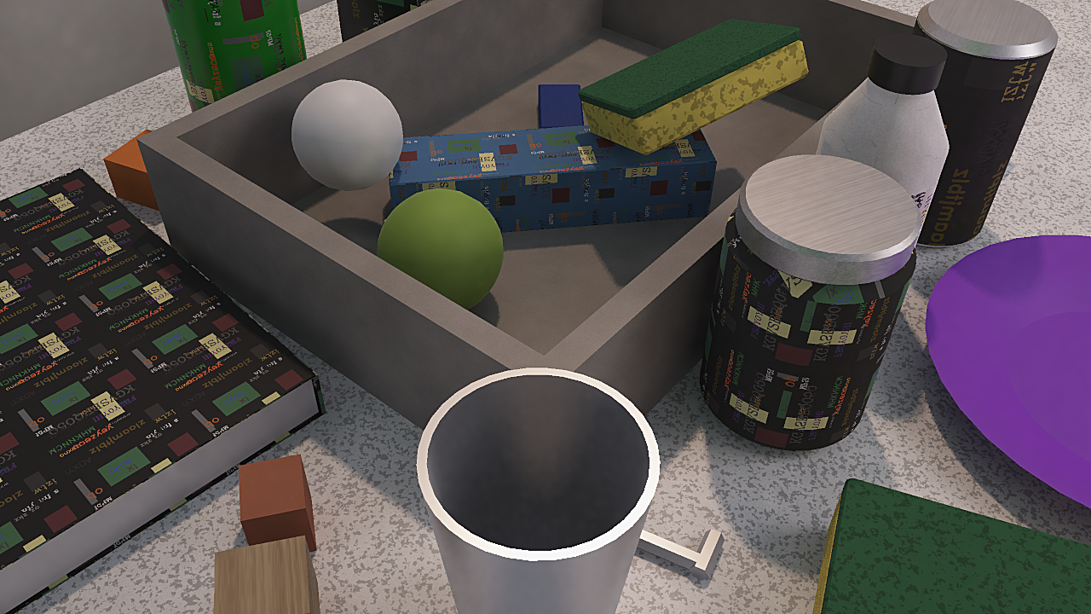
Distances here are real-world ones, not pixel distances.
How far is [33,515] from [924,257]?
1.466 ft

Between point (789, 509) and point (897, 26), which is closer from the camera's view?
point (789, 509)

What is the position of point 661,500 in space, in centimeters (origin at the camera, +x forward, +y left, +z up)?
(40.0, -4.9, -8.1)

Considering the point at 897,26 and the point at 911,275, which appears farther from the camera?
the point at 897,26

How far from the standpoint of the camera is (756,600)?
0.366m

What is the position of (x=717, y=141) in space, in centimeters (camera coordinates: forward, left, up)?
(60.1, -10.9, 10.5)

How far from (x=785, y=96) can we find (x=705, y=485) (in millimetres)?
336

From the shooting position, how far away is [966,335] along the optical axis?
45.8 cm

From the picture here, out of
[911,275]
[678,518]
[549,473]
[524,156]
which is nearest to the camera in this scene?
[549,473]

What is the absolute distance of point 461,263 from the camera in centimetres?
43.9

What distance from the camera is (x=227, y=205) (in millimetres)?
436

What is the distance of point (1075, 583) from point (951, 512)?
0.149ft

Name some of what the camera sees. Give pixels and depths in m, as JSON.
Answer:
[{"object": "box", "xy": [559, 176], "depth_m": 0.508}, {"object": "hex key", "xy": [684, 555], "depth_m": 0.372}]

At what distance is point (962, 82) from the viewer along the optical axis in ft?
1.507

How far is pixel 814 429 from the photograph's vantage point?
403 millimetres

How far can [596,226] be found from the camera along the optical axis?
0.534 m

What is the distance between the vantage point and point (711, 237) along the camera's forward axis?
411 mm

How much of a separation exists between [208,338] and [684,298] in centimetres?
21.4
